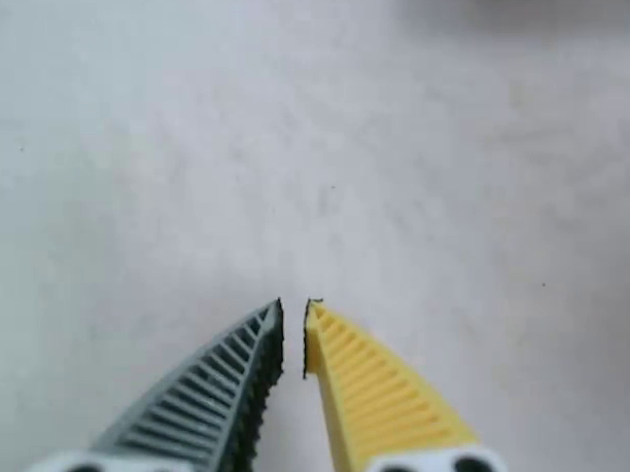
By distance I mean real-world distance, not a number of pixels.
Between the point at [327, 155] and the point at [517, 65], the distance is 9.2 cm.
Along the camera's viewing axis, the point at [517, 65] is 20.6 cm out.
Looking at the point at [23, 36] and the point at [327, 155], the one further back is the point at [23, 36].
